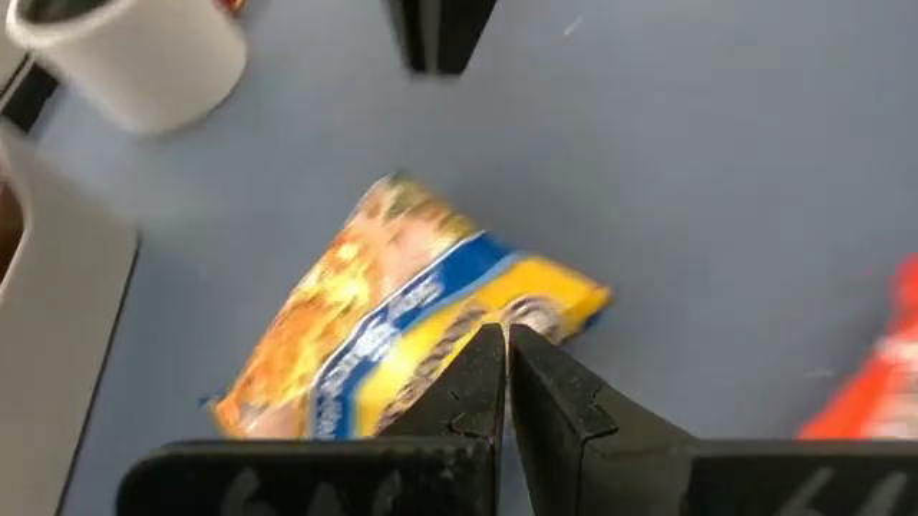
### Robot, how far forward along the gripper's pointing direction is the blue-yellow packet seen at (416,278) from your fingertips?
63 millimetres

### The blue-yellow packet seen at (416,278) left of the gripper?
yep

